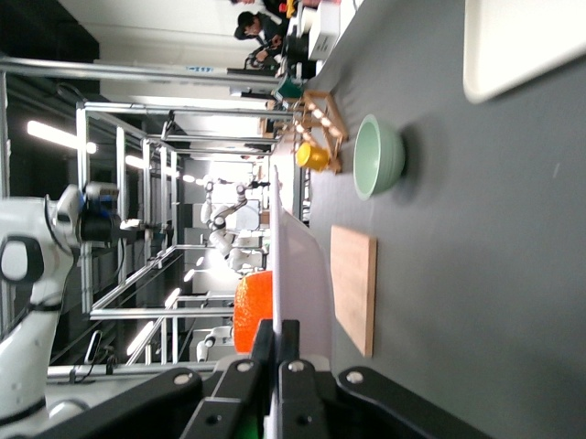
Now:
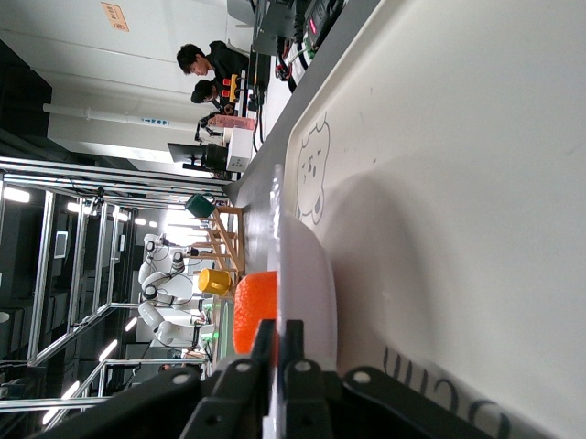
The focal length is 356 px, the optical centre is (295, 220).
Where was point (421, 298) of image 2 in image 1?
out of view
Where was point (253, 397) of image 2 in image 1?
on the gripper
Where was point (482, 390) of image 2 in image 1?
out of view
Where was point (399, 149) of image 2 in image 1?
out of view
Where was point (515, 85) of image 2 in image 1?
out of view
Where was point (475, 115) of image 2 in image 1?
out of view
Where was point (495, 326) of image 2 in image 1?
out of view
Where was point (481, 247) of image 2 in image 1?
out of view
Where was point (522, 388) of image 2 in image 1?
out of view
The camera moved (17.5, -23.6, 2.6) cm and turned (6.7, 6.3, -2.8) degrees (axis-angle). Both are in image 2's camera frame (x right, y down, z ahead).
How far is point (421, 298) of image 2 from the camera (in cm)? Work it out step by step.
In image 1: out of view, so can't triangulate
Estimated depth ≈ 14.5 cm
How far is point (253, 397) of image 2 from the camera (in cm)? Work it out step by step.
In image 1: it moves with the camera, so can't triangulate
Estimated depth ≈ 11.0 cm
